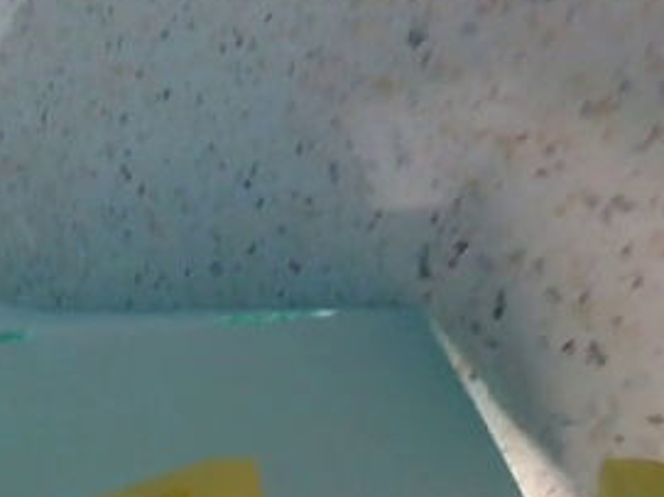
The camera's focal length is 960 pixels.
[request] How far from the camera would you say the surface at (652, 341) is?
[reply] 124 millimeters
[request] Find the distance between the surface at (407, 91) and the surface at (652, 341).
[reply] 54 millimeters
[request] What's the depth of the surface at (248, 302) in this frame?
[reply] 197 millimeters
